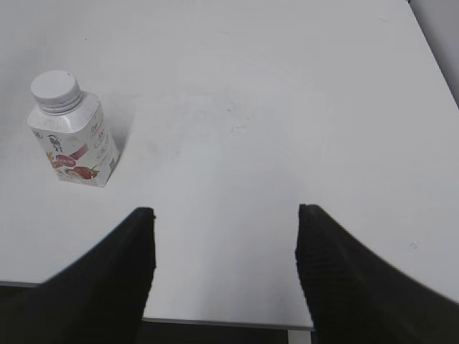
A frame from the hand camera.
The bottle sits 32.5 cm from the camera.
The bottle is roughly 6.4 cm across.
